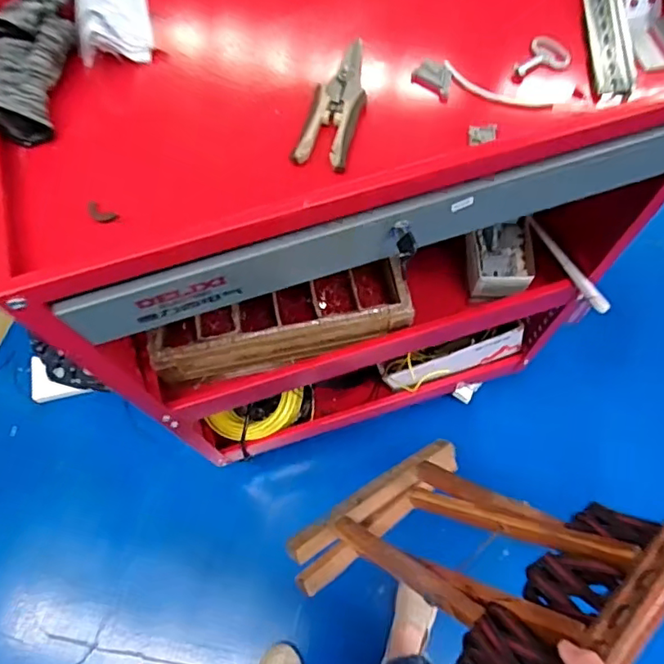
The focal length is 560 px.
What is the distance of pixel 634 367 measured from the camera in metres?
1.32

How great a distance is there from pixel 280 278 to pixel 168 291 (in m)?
0.11

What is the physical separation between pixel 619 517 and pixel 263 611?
2.663 feet

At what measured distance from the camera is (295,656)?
1.11 m

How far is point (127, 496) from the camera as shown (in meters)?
1.29

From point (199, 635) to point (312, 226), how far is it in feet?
3.20

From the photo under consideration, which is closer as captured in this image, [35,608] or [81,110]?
[81,110]

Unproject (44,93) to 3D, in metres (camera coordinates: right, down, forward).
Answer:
(-0.281, -0.233, 0.545)

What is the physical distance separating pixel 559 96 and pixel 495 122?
0.254 ft

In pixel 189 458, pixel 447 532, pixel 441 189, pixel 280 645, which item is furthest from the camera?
pixel 189 458

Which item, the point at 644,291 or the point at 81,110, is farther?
the point at 644,291

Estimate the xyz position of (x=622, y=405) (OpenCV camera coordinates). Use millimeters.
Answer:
(663, 167, 1270)

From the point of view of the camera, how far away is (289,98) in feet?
1.82

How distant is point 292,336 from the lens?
0.82m

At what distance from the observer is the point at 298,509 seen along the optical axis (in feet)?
4.02

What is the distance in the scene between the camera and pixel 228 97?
56.2cm

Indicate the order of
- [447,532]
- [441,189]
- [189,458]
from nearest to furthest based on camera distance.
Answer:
[441,189] < [447,532] < [189,458]

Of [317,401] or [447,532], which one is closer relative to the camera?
[447,532]

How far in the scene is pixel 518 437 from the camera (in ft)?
4.26

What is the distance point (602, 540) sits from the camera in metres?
0.58

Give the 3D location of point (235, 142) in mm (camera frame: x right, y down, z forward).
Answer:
(-92, -182, 535)

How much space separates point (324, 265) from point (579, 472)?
1026mm

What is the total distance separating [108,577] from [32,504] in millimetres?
260
